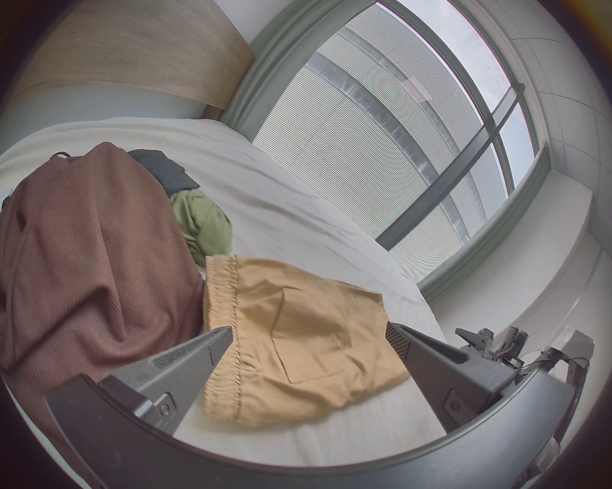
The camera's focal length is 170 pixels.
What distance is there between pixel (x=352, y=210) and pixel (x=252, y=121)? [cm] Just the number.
95.8
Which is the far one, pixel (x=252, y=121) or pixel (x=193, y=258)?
pixel (x=252, y=121)
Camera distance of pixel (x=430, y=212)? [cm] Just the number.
117.5
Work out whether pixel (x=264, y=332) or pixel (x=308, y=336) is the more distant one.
pixel (x=308, y=336)
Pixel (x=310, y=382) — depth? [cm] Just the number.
14.9
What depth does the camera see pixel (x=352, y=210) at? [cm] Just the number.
127.9
